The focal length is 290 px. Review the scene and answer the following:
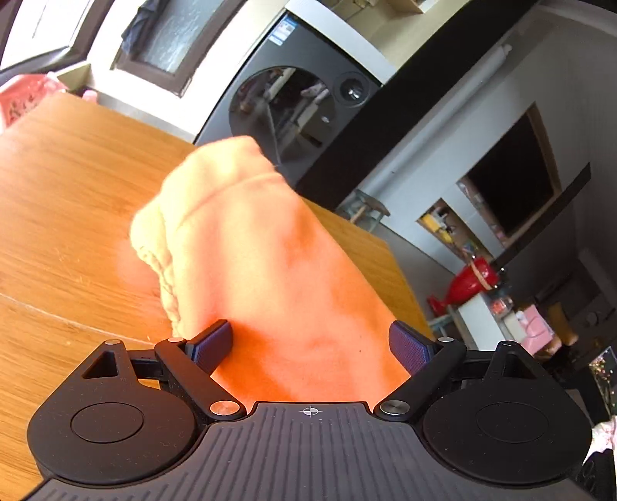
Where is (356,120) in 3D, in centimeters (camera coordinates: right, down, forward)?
(26.8, -75.0, 145.9)

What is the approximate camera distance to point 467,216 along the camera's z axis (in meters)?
2.982

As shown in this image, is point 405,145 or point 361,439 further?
point 405,145

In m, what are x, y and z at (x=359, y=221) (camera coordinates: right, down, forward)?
(0.390, -0.260, 2.156)

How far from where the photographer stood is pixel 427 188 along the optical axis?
2539 millimetres

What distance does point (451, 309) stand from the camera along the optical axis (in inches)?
69.01

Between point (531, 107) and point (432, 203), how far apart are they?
163.9 centimetres

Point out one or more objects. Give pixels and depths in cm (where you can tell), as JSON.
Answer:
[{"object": "orange fleece garment", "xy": [269, 269]}, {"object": "wooden table", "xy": [58, 173]}, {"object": "red vase", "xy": [470, 283], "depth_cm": 185.7}]

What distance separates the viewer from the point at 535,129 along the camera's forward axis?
2.201 meters

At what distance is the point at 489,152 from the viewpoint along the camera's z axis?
93.32 inches

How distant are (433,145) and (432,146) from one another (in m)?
0.017

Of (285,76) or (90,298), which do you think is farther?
(285,76)

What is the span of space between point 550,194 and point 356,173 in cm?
355.2

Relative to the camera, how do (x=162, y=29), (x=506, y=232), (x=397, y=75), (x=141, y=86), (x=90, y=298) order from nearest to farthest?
(x=90, y=298)
(x=162, y=29)
(x=141, y=86)
(x=397, y=75)
(x=506, y=232)

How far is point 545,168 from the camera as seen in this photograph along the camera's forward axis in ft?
8.693

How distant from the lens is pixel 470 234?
323.6 cm

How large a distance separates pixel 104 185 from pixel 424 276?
275.5cm

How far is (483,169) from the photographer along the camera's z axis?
251.3 centimetres
